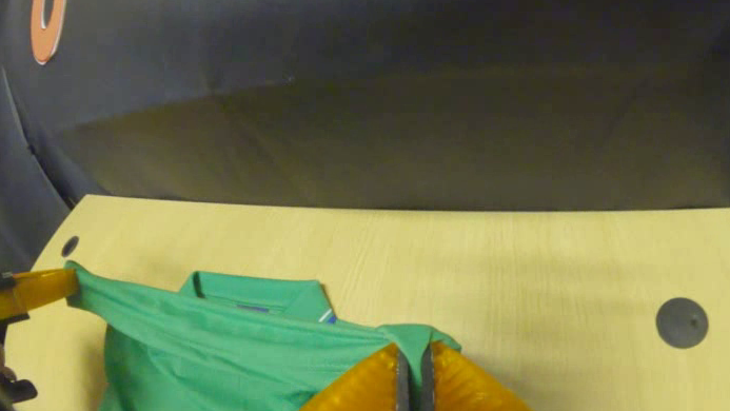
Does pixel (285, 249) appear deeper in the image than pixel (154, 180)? No.
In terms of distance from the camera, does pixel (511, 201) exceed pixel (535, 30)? Yes.
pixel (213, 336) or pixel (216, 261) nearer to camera Pixel (213, 336).
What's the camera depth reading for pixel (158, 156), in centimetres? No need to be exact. About 35 centimetres.
